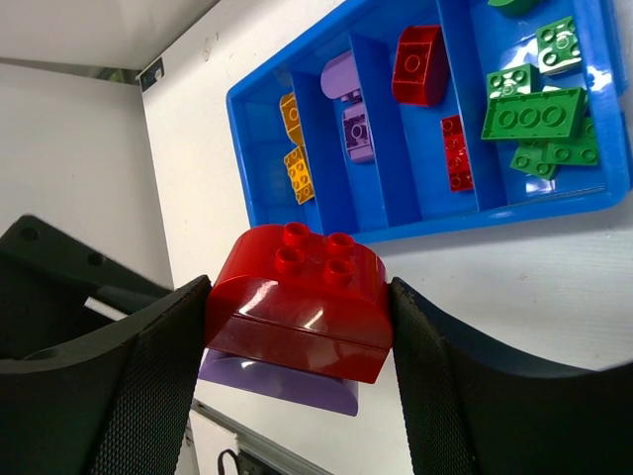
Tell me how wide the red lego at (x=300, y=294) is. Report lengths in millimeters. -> Approx. 55 millimeters.
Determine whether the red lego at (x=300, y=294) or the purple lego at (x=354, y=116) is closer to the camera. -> The red lego.
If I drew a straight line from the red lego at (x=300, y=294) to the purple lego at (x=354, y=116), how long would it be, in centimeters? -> Approx. 31.3 centimeters.
